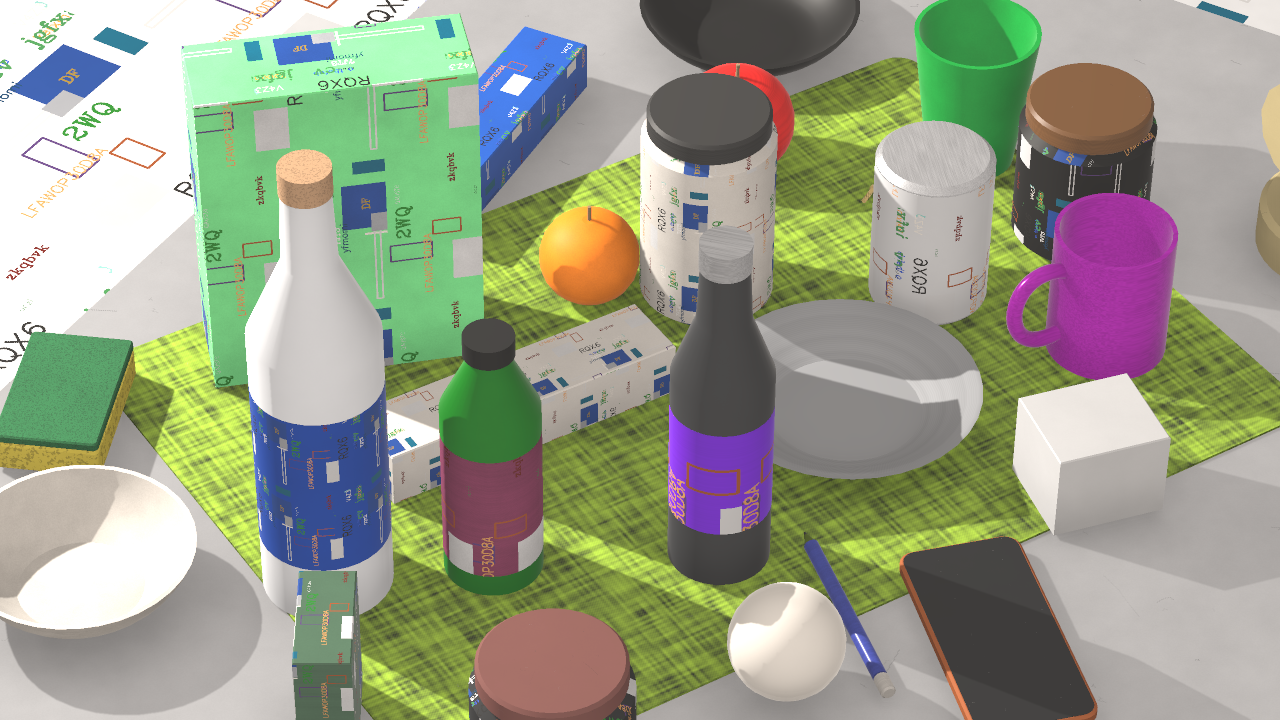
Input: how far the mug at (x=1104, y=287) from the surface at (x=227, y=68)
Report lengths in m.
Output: 0.54 meters
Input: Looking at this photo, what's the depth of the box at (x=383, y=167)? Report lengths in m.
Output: 2.47 meters
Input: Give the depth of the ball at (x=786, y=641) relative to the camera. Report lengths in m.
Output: 2.31 meters
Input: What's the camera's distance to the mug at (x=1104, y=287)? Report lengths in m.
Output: 2.52 meters
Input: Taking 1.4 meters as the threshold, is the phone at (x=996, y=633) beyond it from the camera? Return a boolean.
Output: True
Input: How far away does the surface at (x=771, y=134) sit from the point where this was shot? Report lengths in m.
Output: 2.54 meters
